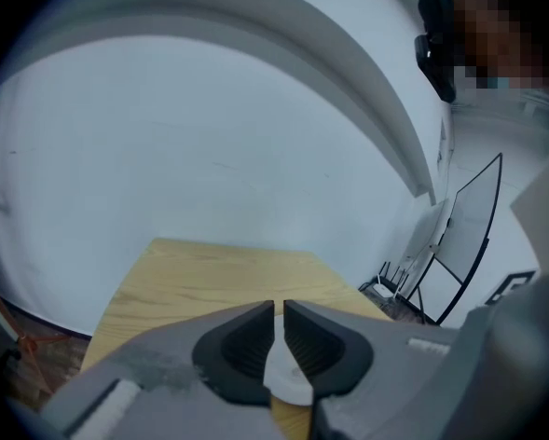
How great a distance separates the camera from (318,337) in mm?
59

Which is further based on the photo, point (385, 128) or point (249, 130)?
point (385, 128)

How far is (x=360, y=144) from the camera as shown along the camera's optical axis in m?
0.535

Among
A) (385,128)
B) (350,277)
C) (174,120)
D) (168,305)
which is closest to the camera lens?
(168,305)

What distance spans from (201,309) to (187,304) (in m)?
0.026

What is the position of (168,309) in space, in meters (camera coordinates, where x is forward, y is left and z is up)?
(0.167, 0.169, -0.139)

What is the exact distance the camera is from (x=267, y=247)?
49.7 cm

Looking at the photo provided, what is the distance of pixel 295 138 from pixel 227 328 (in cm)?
48.8

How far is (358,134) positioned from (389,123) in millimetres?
224

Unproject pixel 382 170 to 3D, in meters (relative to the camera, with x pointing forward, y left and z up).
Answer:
(0.660, -0.603, 0.287)

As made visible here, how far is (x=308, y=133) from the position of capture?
0.428 metres

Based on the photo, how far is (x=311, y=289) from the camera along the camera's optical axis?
1.061 ft

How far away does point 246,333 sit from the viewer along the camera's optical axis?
0.206ft

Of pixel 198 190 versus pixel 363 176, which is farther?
pixel 363 176

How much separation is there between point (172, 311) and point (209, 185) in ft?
1.014

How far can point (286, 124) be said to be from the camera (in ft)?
1.281

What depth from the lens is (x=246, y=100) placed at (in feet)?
1.055
